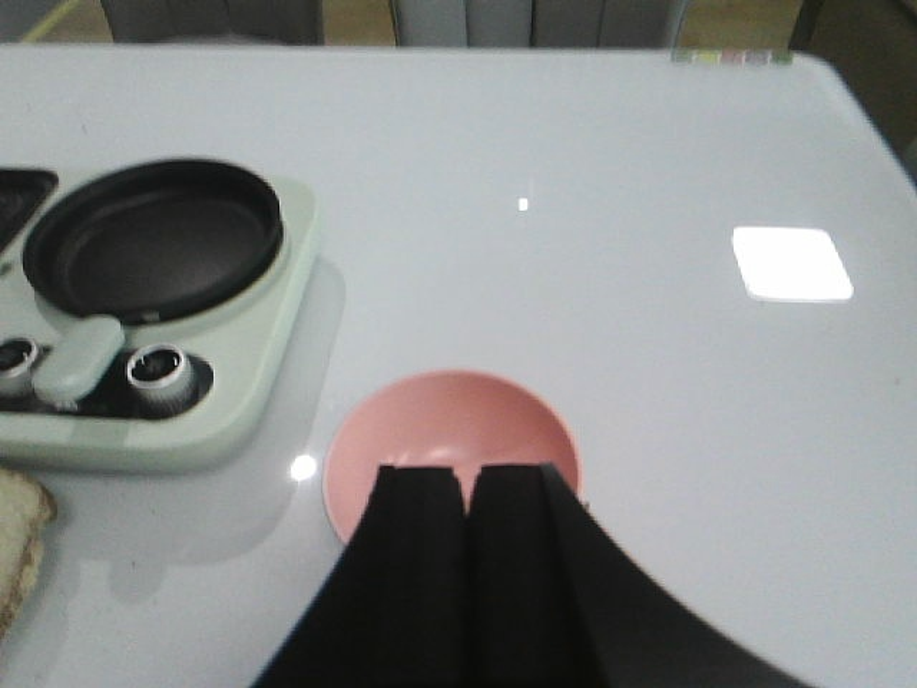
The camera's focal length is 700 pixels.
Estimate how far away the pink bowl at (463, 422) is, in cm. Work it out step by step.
Real span ≈ 13.0 cm
Edges: (326, 470), (559, 419)
Span in the image = sqrt((559 - 326)^2 + (470 - 419)^2) = 239 px
Distance from the camera = focal length * real span / span in the image = 700 * 13.0 / 239 = 38.1 cm
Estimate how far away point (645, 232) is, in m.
0.590
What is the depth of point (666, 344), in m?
0.505
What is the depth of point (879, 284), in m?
0.545
